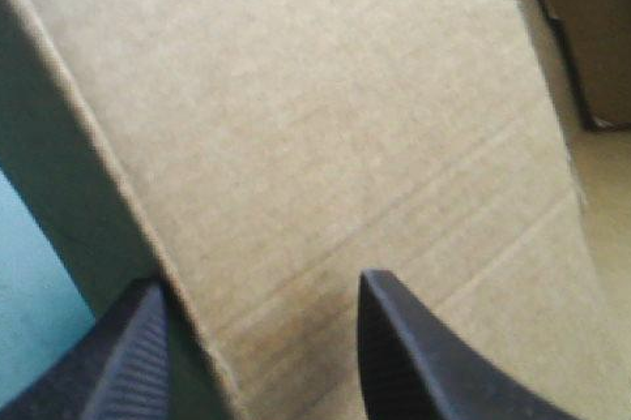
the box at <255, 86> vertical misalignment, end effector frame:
39 millimeters up
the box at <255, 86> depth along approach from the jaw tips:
22 millimeters
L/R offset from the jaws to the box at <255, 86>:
2 millimeters to the left
